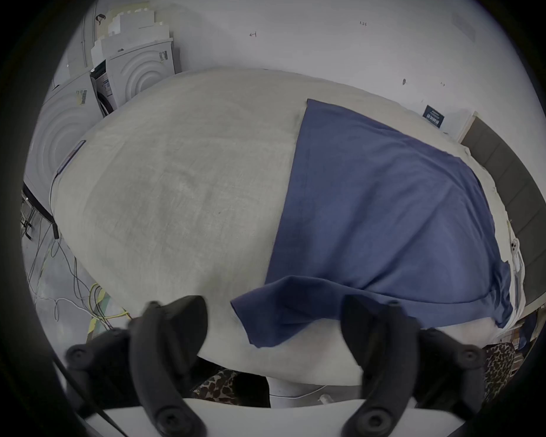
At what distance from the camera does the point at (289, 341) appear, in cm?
~10.7 cm.
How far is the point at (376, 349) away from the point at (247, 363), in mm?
~95 mm.
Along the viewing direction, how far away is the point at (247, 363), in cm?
~9.4 cm.
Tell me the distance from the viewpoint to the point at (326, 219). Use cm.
~16.7 cm.
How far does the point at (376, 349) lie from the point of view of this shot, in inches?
~1.9 in.
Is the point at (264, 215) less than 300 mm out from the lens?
Yes.
